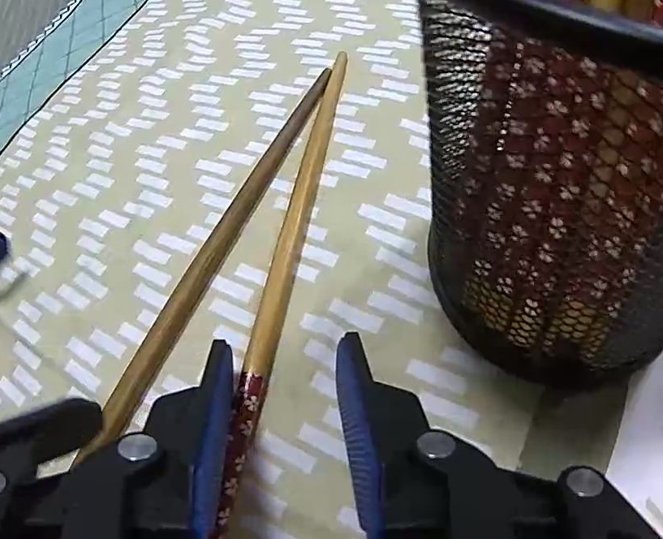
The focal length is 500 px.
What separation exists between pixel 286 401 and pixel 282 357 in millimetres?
13

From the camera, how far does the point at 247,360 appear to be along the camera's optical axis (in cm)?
13.5

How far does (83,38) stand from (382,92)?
8.75 inches

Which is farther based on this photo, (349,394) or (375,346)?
(375,346)

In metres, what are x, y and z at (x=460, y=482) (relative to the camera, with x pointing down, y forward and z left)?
(0.034, 0.074, -0.021)

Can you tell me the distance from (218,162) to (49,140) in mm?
109

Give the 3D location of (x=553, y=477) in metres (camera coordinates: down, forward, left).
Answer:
(0.050, 0.104, -0.054)

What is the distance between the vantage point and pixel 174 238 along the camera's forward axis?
167mm

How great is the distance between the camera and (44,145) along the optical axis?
0.217m

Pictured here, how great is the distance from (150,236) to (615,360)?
5.98 inches

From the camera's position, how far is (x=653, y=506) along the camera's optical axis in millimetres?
93

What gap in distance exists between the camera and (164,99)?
0.215 metres

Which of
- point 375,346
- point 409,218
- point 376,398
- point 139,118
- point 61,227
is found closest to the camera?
point 376,398

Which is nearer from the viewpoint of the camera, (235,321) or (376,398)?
(376,398)

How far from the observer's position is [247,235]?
0.161m

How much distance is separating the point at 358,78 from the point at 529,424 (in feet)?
0.489

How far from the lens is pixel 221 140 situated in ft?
0.626

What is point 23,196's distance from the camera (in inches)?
7.79

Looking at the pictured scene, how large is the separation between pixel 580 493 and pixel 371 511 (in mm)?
35

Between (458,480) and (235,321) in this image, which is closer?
(458,480)

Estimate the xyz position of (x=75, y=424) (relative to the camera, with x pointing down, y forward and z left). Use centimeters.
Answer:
(3.9, 10.6, 6.1)

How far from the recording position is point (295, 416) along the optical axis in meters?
0.126

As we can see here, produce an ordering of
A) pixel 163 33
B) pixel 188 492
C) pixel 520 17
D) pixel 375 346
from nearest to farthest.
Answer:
pixel 520 17 → pixel 188 492 → pixel 375 346 → pixel 163 33
